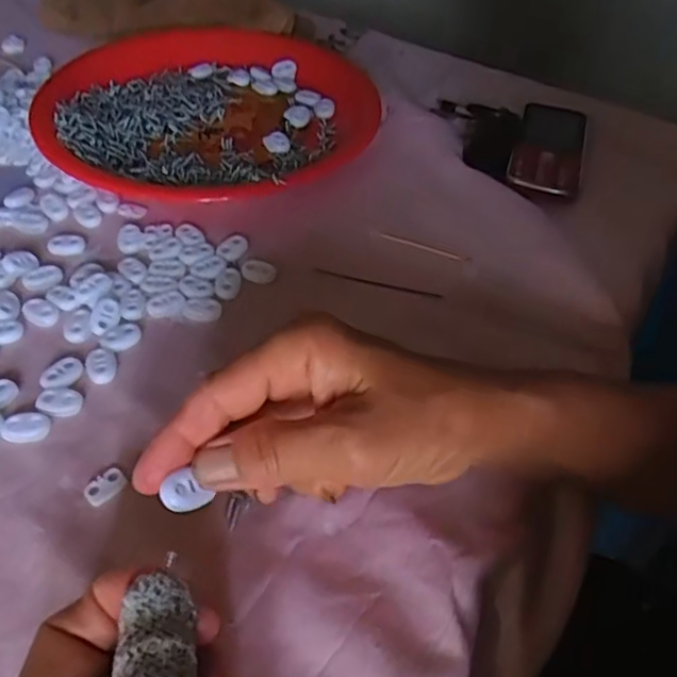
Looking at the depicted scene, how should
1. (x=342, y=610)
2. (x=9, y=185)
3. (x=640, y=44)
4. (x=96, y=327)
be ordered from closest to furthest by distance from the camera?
(x=342, y=610) < (x=96, y=327) < (x=9, y=185) < (x=640, y=44)

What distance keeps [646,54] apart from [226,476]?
108.1cm

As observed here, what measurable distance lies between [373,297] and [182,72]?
11.99 inches

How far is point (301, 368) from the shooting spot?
0.25m

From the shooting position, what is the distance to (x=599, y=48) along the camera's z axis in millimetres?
1041

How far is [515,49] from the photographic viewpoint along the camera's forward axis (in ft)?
3.58

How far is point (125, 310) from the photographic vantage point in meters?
0.38

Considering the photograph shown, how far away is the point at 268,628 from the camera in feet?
0.87

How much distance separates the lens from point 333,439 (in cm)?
23.1

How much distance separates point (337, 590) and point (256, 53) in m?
0.47

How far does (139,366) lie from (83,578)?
0.11 meters

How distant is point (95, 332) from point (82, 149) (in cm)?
16.8

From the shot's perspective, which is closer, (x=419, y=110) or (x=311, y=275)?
(x=311, y=275)

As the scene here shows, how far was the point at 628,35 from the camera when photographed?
100.1 cm

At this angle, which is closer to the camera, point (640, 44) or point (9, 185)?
point (9, 185)

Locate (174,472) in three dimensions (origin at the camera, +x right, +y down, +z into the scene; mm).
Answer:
(-60, 49, 242)

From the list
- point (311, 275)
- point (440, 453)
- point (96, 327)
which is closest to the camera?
point (440, 453)

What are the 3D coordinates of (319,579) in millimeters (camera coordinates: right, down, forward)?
(-8, 104, 284)

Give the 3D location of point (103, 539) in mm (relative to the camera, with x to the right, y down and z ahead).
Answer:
(-103, 88, 290)

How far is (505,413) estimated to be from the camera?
0.817 feet

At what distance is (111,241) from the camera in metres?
0.42

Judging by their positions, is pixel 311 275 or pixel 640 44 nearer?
pixel 311 275

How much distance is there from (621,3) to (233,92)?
0.66 meters
